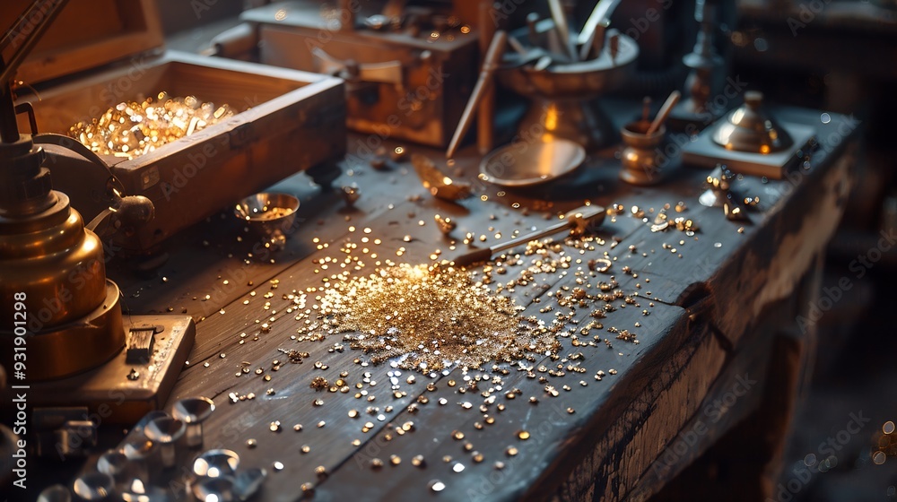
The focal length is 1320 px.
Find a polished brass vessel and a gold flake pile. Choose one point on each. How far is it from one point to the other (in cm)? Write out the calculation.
Polished brass vessel: at (752, 129), depth ≈ 125.3 cm
Gold flake pile: at (147, 125), depth ≈ 115.2 cm
Gap in the image plane ≈ 55.1 cm
Depth gap = 125.3 - 115.2 = 10.1 cm
Distance = sqrt(gap in the image plane^2 + depth gap^2) = sqrt(55.1^2 + 10.1^2) = 56.0 cm
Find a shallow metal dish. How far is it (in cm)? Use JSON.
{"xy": [531, 162], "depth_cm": 124.9}
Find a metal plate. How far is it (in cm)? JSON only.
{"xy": [745, 159], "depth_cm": 124.0}
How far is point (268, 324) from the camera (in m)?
1.016
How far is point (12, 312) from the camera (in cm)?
89.4
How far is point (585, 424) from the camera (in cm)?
91.5
